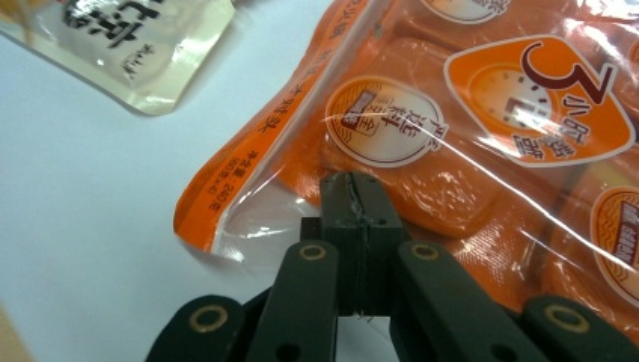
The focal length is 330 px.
Is the surface at x=360, y=24 nearer the camera than the surface at x=547, y=233, or is it the reverse?
Answer: surface at x=547, y=233
Is the surface at x=53, y=15 nearer the camera than the surface at x=183, y=263, or is it the reverse?
Answer: surface at x=183, y=263
Is the surface at x=278, y=178 nearer the camera than the surface at x=392, y=214, or is it the reverse?
Answer: surface at x=392, y=214
What's the range from the camera to the surface at x=519, y=32? Answer in metres. Number only.
Answer: 0.114
